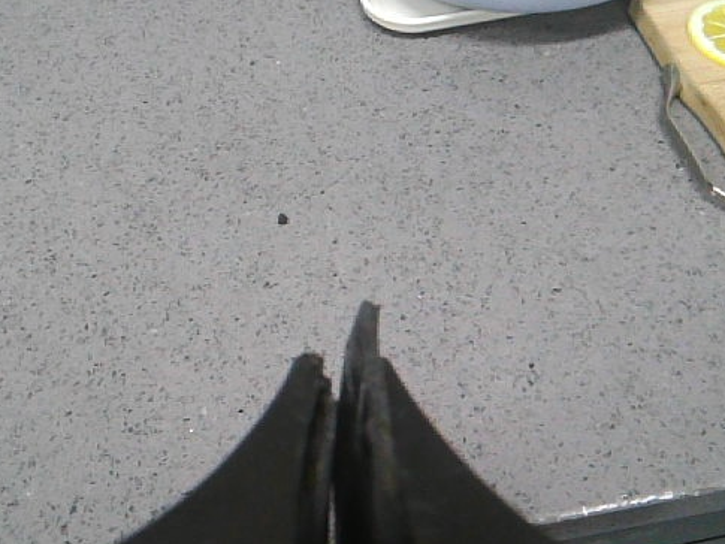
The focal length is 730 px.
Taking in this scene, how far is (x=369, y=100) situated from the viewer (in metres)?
0.423

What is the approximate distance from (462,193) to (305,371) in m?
0.279

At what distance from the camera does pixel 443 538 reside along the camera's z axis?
0.228ft

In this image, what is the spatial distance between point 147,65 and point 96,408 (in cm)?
22.6

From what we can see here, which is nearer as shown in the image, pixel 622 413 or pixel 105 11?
pixel 622 413

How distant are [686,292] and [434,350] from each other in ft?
0.393

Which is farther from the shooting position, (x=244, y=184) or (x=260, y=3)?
(x=260, y=3)

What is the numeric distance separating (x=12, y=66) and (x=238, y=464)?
44.9 cm

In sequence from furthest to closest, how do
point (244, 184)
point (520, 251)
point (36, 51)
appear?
point (36, 51) → point (244, 184) → point (520, 251)

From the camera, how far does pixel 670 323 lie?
1.095ft

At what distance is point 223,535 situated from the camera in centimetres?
6.8

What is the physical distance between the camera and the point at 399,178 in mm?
389

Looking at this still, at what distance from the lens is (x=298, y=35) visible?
45.8 centimetres

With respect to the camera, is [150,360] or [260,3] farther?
[260,3]

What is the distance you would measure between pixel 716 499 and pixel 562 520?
6.6 centimetres

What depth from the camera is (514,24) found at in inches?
17.78

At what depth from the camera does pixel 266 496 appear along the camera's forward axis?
0.077m

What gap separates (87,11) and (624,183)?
357 mm

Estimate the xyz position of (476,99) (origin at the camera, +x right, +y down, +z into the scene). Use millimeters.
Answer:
(65, -99, 418)

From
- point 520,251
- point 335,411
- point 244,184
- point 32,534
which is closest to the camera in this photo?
point 335,411

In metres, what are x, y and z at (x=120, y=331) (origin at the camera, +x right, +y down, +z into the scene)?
(-0.114, 0.028, 0.347)

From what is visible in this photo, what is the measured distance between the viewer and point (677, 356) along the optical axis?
32.5 cm

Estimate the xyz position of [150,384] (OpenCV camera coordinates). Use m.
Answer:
(-0.095, 0.051, 0.331)
